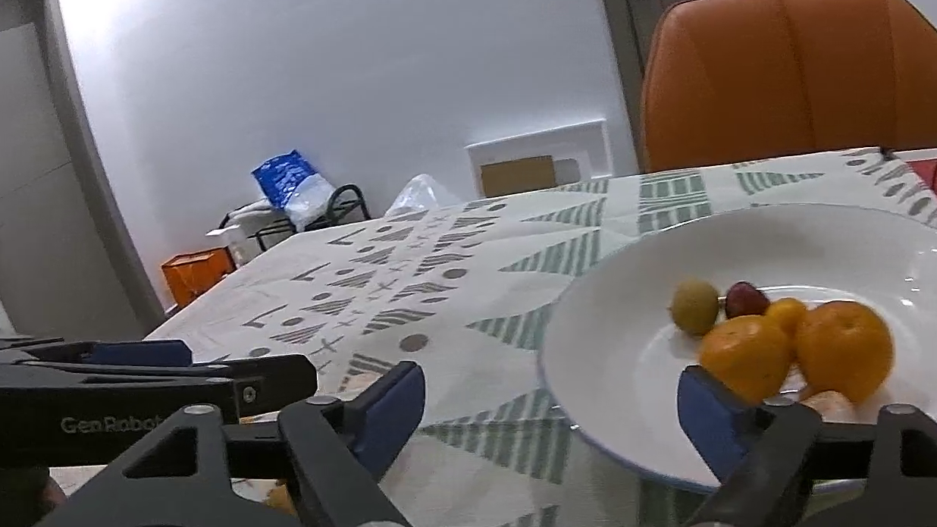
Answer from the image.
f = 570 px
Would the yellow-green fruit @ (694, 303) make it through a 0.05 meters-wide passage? yes
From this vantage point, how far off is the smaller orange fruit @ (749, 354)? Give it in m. about 0.205 meters
